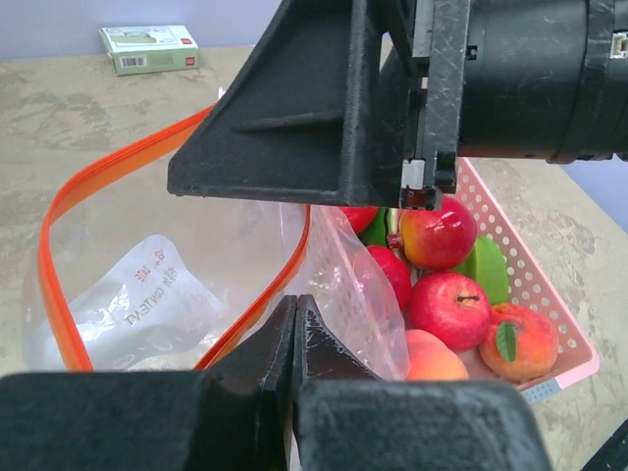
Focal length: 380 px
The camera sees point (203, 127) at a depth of 0.13 m.
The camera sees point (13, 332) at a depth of 0.31 m.
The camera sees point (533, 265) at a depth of 0.39 m.
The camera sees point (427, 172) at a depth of 0.11 m.
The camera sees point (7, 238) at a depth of 0.35 m.
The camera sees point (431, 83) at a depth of 0.11 m.
